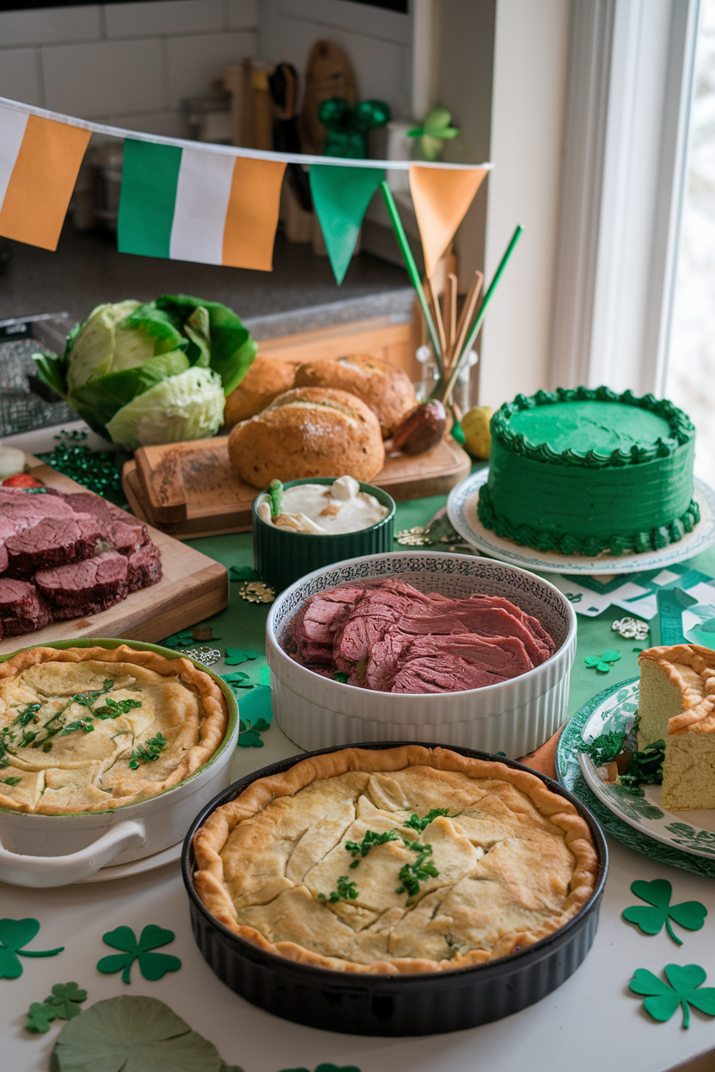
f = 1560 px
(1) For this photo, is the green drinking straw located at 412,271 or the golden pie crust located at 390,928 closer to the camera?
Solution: golden pie crust
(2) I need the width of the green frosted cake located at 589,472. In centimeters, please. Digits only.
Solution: 17.3
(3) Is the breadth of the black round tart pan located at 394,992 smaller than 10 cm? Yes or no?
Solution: No.
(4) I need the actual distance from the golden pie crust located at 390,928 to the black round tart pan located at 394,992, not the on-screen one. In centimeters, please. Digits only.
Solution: 4.4
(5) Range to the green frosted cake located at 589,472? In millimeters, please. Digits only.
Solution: 1309
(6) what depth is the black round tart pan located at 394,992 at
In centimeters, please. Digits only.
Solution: 89.0
